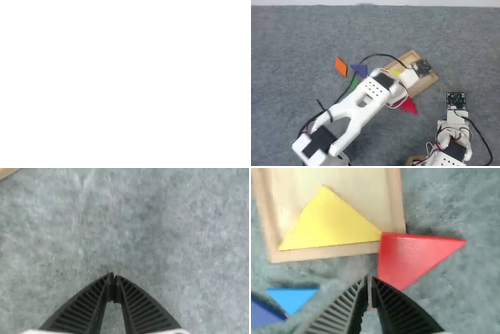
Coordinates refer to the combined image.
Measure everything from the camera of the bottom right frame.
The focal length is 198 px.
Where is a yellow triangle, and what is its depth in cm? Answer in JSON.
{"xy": [330, 224], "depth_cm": 15.7}
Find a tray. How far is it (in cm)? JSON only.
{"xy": [393, 189], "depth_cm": 14.5}
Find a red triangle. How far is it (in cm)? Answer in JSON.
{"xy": [413, 257], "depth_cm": 14.9}
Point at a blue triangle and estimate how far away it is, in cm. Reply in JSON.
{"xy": [293, 298], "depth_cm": 17.1}
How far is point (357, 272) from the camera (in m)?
0.17
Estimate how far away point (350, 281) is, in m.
0.17
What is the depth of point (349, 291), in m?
0.11
